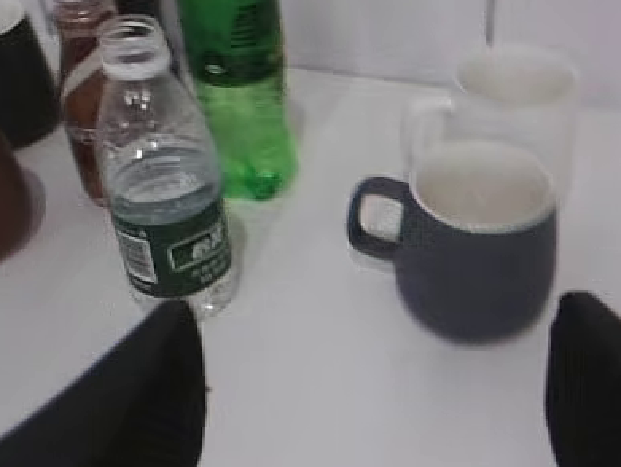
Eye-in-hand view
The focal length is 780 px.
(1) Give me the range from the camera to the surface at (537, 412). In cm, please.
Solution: 37.7
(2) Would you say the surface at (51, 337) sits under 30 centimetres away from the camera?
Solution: no
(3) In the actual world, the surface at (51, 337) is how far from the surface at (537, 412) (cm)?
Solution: 25.5
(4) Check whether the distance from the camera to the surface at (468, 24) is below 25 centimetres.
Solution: no
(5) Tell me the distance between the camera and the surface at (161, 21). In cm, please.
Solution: 59.0
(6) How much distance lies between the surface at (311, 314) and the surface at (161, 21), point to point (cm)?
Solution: 27.8
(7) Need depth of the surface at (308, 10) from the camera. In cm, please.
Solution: 61.6
